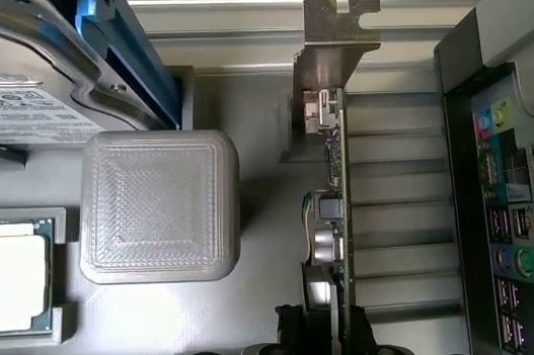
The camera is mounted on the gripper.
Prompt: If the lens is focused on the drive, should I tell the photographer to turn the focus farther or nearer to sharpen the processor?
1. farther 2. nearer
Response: 1

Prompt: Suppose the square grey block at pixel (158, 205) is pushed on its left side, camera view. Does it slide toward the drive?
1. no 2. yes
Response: 1

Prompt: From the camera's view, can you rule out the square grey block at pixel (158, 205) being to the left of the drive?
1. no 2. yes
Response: 2

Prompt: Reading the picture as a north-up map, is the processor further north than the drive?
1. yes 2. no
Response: 2

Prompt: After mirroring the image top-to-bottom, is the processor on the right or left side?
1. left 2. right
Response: 1

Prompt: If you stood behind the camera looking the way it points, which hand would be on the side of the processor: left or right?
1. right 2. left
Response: 2

